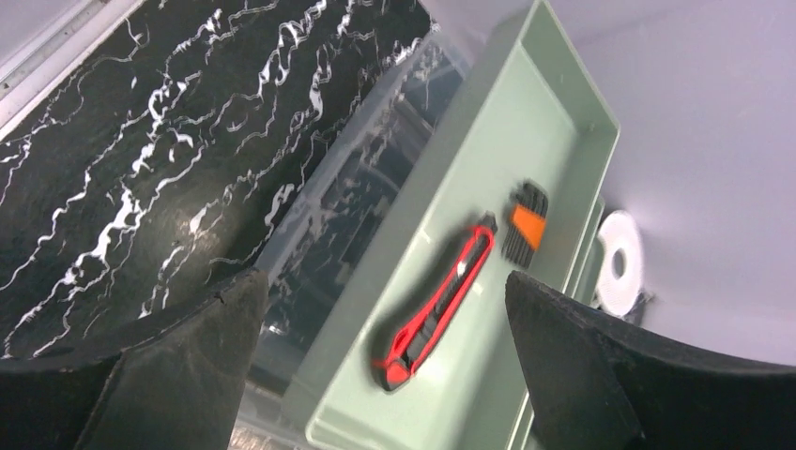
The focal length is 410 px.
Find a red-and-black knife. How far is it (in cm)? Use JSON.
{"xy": [410, 341], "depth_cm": 27.6}
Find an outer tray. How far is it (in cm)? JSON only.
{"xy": [528, 127], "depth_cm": 38.4}
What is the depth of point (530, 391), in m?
0.123
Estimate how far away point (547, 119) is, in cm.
40.3
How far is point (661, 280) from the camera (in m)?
0.929
